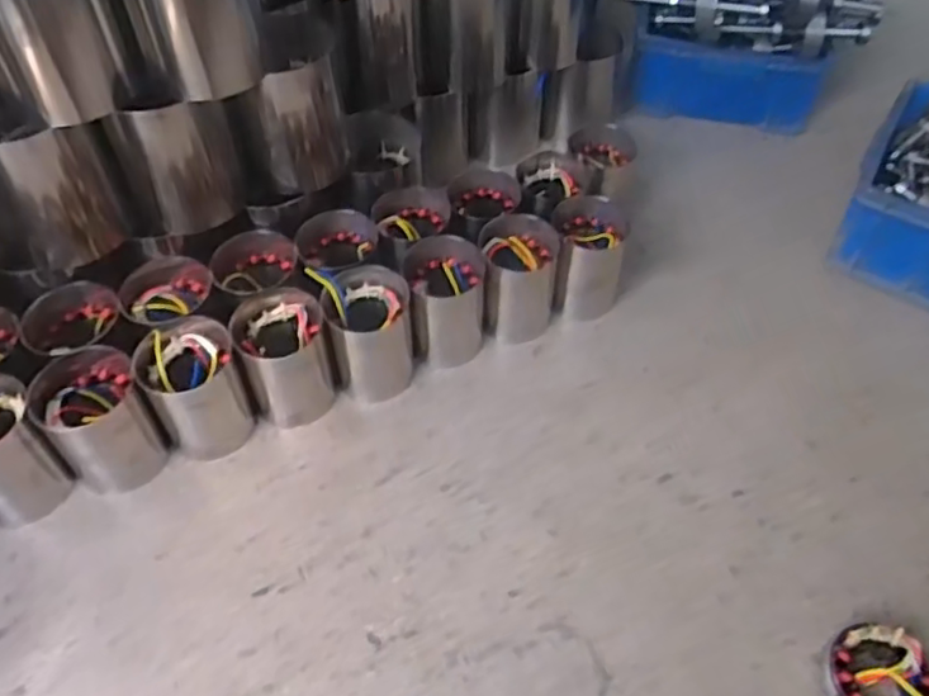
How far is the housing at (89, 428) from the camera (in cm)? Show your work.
Edge pixels: (67, 353), (126, 491)
Real span ≈ 14.9 cm
Span in the image = √((126 - 67)² + (491 - 353)²) = 150 px
Focal length ≈ 760 px
Depth = focal length × real span / span in the image = 760 × 14.9 / 150 = 75.5 cm
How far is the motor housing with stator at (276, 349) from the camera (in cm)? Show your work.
Edge pixels: (267, 292), (304, 425)
Real span ≈ 14.9 cm
Span in the image = √((304 - 267)² + (425 - 292)²) = 138 px
Depth = focal length × real span / span in the image = 760 × 14.9 / 138 = 82.1 cm
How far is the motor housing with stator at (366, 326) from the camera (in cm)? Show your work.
Edge pixels: (361, 266), (381, 402)
Real span ≈ 15.0 cm
Span in the image = √((381 - 361)² + (402 - 266)²) = 137 px
Depth = focal length × real span / span in the image = 760 × 15.0 / 137 = 83.2 cm
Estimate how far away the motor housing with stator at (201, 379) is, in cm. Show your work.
Edge pixels: (171, 325), (218, 459)
Real span ≈ 14.6 cm
Span in the image = √((218 - 171)² + (459 - 325)²) = 142 px
Depth = focal length × real span / span in the image = 760 × 14.6 / 142 = 78.1 cm
